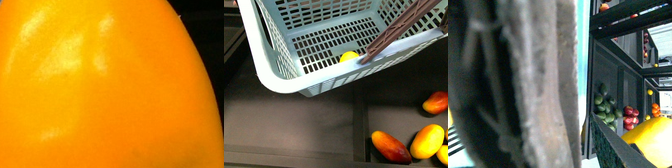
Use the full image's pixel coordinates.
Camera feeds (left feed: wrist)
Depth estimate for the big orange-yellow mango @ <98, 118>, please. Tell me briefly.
The big orange-yellow mango @ <98, 118> is at a depth of 0.059m.
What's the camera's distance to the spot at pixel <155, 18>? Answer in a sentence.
From the viewpoint of this photo, the spot at pixel <155, 18> is 0.069m away.
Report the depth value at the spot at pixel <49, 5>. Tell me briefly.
The spot at pixel <49, 5> sits 0.064m from the camera.
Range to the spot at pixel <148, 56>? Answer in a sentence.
The camera's distance to the spot at pixel <148, 56> comes out to 0.064m.
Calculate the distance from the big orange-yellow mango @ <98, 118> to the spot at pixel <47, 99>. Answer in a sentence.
distance from the big orange-yellow mango @ <98, 118> to the spot at pixel <47, 99> is roughly 0.010m
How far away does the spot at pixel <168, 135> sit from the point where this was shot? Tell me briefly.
The scene depth at the spot at pixel <168, 135> is 0.063m.
